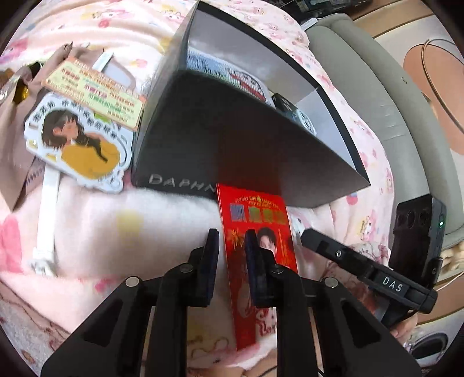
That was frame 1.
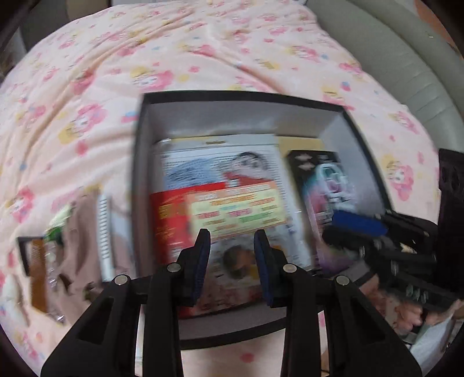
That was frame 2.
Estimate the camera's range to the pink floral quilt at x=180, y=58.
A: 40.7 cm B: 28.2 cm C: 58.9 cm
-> B
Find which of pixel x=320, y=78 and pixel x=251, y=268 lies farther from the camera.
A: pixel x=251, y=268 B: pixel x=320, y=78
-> B
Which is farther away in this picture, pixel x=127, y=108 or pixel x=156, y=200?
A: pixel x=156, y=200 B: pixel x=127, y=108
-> B
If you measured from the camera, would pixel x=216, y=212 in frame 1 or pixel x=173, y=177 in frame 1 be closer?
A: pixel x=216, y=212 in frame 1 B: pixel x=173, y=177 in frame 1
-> B
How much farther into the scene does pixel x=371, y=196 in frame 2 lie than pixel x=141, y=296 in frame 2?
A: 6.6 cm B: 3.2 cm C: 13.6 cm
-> C
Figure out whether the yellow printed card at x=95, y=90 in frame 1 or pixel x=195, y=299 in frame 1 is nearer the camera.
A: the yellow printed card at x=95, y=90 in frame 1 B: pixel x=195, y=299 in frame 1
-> B
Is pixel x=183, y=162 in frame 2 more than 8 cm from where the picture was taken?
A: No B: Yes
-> B
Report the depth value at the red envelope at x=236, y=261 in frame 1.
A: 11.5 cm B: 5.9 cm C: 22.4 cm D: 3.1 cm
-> A
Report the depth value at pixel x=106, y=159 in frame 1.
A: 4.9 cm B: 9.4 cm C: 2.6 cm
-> B
